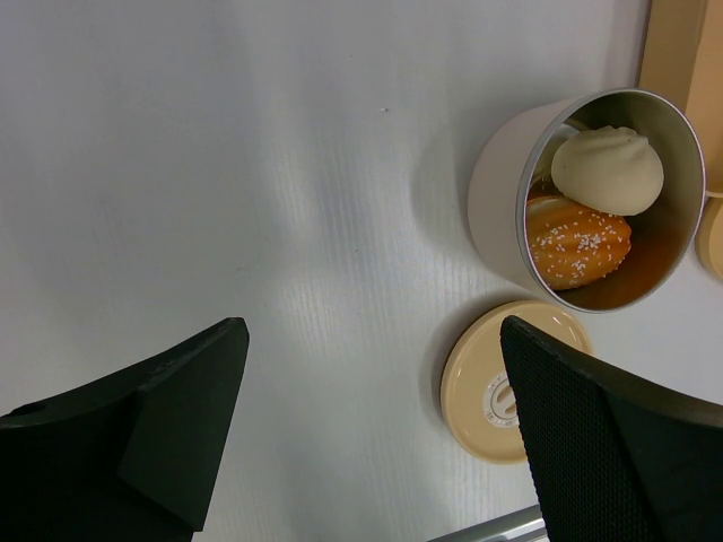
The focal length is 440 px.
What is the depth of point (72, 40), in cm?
20.1
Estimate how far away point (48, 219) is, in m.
0.21
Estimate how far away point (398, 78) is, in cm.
24.3
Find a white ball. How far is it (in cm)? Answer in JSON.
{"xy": [607, 169], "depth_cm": 23.2}
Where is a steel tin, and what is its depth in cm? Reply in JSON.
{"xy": [497, 216], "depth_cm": 23.3}
